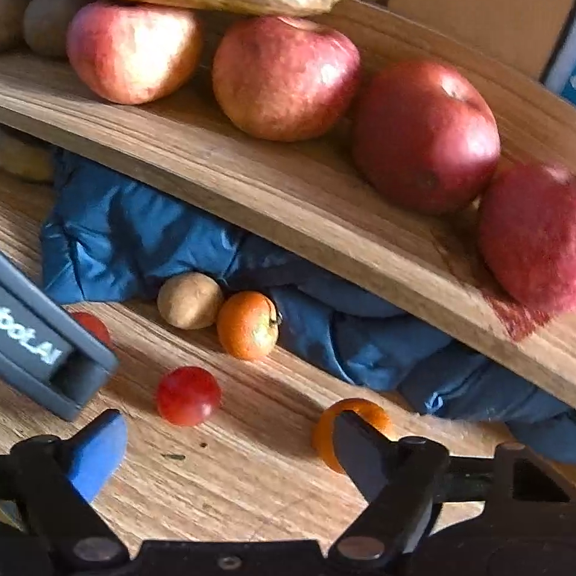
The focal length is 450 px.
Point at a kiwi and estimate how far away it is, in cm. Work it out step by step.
Pixel: (190, 301)
Edges: (160, 289), (217, 312)
Size in pixels = sqrt((217 - 160)**2 + (312 - 289)**2) = 61 px
Real size ~ 2.8 cm
Distance from the camera = focal length * real size / size in pixels = 450 * 2.8 / 61 = 20.7 cm
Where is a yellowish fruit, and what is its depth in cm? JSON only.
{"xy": [13, 152], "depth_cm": 24.6}
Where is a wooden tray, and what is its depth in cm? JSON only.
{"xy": [284, 191], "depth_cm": 18.0}
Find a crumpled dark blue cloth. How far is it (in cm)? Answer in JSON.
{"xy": [134, 239], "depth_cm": 20.2}
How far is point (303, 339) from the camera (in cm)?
20.6
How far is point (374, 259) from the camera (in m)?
0.164
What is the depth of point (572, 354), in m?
0.151
